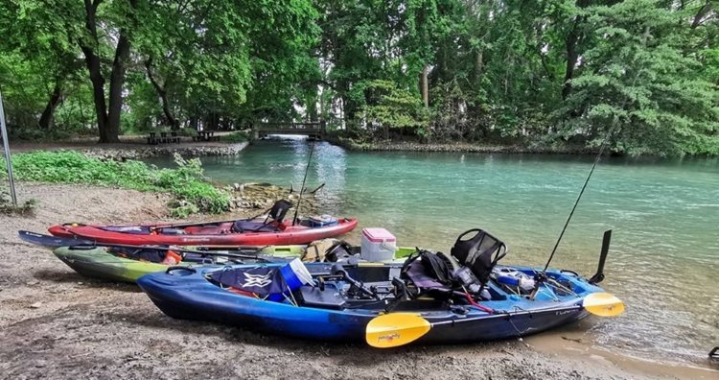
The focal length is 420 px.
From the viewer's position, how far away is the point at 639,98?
66.3ft

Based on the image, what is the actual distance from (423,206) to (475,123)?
61.3ft

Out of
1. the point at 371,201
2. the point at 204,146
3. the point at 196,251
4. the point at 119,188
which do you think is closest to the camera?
the point at 196,251

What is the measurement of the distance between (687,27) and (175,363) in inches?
1114

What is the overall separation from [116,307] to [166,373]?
147 centimetres

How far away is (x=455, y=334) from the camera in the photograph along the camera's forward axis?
157 inches

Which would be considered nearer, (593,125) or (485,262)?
(485,262)

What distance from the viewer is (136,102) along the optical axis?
32.8 m

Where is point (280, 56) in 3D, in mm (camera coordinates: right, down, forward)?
(-4098, -6930, 21953)

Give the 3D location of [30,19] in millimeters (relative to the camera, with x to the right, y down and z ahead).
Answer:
(-9904, -5118, 12742)

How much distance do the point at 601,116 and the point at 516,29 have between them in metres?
7.52

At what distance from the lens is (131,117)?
115 ft

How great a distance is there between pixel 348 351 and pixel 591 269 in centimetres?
468

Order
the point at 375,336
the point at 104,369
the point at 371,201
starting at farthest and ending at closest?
the point at 371,201 → the point at 375,336 → the point at 104,369

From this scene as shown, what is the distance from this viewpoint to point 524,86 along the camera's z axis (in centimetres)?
2791

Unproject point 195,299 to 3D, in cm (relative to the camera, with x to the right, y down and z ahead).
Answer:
(-146, 97, 376)

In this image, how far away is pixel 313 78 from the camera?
92.2 feet

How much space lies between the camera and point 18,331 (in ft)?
10.9

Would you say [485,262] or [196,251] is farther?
[196,251]

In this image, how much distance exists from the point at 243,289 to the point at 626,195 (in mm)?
13088

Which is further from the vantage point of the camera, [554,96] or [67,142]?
[554,96]

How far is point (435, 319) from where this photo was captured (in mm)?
3865

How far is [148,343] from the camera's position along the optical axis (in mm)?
3395
